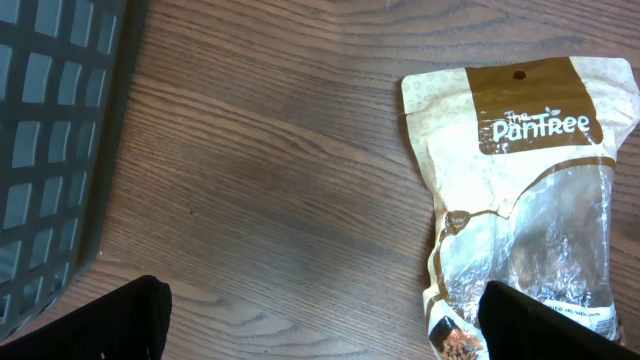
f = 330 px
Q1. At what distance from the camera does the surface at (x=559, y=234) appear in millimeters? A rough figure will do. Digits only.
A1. 213

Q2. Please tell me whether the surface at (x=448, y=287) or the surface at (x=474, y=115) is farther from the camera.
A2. surface at (x=448, y=287)

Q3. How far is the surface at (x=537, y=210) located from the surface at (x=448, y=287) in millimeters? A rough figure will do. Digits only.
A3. 82

